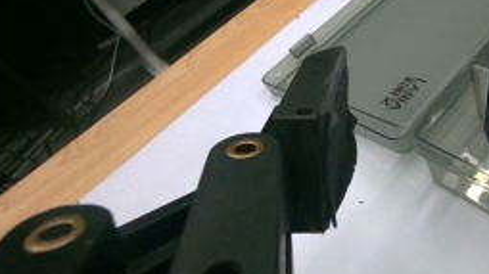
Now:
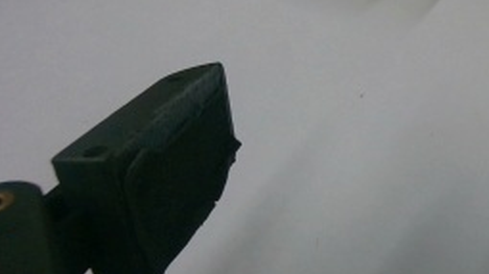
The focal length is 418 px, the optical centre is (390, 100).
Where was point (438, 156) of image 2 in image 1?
out of view
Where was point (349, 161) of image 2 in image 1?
out of view
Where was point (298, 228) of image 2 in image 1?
out of view
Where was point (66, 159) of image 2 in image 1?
on the gripper
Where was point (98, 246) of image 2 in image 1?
on the gripper
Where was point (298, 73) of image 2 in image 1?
out of view
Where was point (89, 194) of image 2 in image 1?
on the gripper
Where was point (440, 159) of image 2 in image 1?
out of view
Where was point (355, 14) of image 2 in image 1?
out of view
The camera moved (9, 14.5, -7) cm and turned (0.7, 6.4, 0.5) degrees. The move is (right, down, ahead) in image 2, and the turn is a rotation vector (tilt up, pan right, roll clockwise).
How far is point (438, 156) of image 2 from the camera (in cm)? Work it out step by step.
Same point in image 1: out of view, so can't triangulate
Depth: about 15.0 cm
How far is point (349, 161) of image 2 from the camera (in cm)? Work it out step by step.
Same point in image 1: out of view, so can't triangulate
Depth: about 15.5 cm
